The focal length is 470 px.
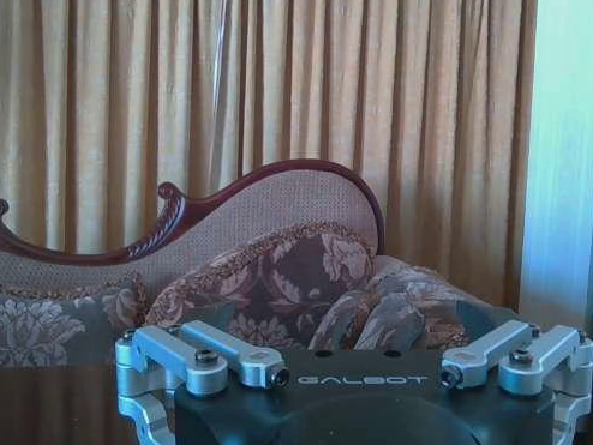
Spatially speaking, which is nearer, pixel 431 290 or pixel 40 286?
pixel 431 290

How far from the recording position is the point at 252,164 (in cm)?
227.7

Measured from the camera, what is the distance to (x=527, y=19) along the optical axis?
94.01 inches

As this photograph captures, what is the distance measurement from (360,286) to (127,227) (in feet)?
4.036

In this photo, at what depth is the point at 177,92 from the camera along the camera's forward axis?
2158 millimetres

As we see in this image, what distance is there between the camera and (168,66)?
7.054 feet

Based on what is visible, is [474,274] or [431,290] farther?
[474,274]

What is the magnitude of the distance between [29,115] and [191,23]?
2.701 ft

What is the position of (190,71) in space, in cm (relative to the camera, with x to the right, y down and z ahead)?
(-48.6, -69.8, 216.0)

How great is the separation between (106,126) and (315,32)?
107.9cm

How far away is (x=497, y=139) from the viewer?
8.056 ft

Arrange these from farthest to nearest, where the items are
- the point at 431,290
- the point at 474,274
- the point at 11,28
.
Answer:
the point at 474,274
the point at 11,28
the point at 431,290

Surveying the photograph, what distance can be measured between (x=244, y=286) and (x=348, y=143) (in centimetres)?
114.4

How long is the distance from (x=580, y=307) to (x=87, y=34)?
2343 millimetres

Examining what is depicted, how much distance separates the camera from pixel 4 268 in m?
1.587

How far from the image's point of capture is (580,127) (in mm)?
1726

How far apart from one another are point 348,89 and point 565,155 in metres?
1.050

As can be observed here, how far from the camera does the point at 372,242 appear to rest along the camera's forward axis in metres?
1.779

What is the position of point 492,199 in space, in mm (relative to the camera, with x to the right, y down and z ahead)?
(1066, -124, 2487)

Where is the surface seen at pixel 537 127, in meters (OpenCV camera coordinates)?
(1.060, -0.417, 1.987)

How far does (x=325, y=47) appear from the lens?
7.508 feet

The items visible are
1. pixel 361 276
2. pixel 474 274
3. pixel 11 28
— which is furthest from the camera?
pixel 474 274
